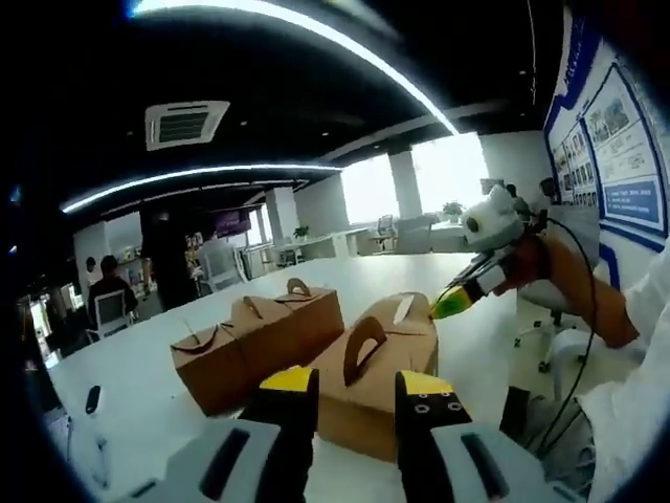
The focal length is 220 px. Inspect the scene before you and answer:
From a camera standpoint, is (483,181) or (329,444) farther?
(483,181)

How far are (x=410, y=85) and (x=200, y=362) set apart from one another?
2844 mm

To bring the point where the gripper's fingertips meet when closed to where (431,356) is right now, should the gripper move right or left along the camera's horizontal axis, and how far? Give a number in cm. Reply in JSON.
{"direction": "right", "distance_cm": 6.8}

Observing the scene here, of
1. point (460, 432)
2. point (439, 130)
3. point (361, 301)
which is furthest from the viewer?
point (439, 130)

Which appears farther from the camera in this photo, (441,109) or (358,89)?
(441,109)

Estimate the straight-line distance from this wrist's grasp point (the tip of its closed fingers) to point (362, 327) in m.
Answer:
0.046

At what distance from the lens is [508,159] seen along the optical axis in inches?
117.53

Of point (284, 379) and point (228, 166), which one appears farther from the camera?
point (228, 166)

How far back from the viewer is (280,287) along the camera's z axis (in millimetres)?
840

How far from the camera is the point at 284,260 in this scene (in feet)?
14.444

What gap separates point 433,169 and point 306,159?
278.3 centimetres

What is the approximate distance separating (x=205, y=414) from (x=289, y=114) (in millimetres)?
3313

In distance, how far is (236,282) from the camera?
2.342 metres

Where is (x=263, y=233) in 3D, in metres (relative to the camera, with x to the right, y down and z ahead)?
(-2.403, -0.994, 5.613)

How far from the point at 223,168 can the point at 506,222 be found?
13.459ft

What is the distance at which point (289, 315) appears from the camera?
1.017ft

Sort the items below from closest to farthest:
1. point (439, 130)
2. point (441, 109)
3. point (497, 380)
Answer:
point (497, 380), point (441, 109), point (439, 130)

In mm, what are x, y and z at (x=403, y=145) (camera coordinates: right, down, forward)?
(1124, -2700, 4155)

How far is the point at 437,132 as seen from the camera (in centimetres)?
356.8

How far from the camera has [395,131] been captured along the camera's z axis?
140.58 inches

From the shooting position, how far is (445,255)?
90.2 cm

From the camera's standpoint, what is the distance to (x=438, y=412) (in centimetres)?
6.7

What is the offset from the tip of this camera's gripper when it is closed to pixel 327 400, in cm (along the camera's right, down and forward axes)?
(-1.5, 4.4, 1.5)

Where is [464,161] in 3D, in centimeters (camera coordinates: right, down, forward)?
(219.2, -209.9, 352.9)

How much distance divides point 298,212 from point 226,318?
19.885ft

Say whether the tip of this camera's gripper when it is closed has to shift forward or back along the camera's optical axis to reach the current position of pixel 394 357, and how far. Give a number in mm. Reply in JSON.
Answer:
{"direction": "forward", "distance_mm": 40}

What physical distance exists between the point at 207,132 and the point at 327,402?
293.1 centimetres
